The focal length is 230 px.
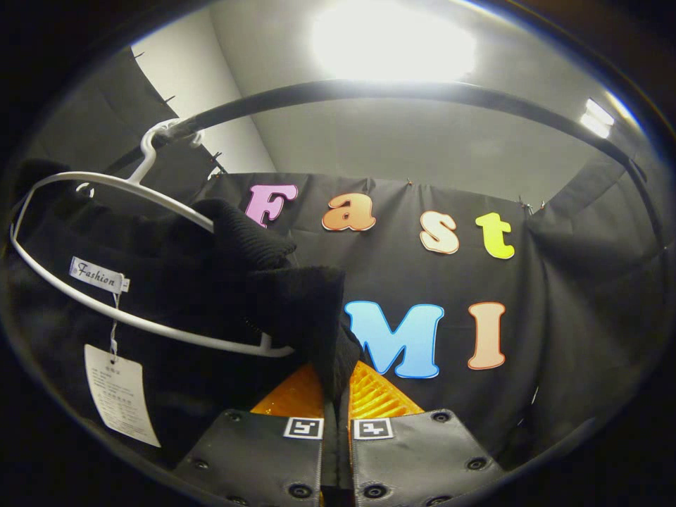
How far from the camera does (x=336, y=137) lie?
201.8 cm

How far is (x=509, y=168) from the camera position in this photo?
171.0cm

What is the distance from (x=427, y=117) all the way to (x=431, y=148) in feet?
1.287

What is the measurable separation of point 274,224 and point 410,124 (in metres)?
1.714

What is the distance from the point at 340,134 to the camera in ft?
6.460

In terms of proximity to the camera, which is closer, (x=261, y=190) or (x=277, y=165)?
(x=261, y=190)

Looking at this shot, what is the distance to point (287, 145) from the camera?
7.266 ft

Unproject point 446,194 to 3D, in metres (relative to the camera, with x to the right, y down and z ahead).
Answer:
(0.557, -0.347, 1.035)

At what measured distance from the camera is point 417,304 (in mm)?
725

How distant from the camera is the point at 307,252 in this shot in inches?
34.97

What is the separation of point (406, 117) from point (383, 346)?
6.794ft

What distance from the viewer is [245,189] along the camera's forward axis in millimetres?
1100

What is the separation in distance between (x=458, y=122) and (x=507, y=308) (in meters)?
1.892

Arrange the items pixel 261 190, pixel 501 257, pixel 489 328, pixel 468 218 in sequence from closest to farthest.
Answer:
pixel 489 328 < pixel 501 257 < pixel 468 218 < pixel 261 190

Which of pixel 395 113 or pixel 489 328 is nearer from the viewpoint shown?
pixel 489 328

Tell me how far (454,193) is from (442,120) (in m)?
1.207

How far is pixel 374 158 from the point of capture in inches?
85.04

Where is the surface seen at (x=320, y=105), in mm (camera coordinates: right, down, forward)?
(-164, -1591, 1692)

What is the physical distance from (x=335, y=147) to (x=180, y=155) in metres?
1.617

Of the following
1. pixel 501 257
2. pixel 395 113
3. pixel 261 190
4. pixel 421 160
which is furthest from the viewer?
pixel 421 160

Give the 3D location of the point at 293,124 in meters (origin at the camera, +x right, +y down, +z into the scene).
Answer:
(-0.460, -1.514, 1.940)

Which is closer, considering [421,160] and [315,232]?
[315,232]

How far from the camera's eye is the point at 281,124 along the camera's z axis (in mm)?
1963
